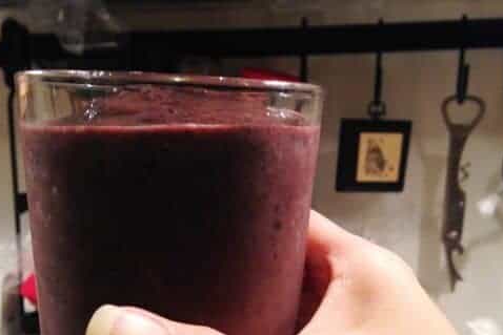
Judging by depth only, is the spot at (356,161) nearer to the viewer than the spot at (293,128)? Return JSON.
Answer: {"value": false}
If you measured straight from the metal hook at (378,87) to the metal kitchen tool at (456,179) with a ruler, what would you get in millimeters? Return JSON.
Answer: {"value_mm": 109}
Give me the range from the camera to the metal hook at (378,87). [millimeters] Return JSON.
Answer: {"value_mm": 930}
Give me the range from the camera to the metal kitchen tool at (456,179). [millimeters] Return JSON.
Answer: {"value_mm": 926}
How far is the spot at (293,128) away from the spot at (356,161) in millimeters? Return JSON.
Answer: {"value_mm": 446}
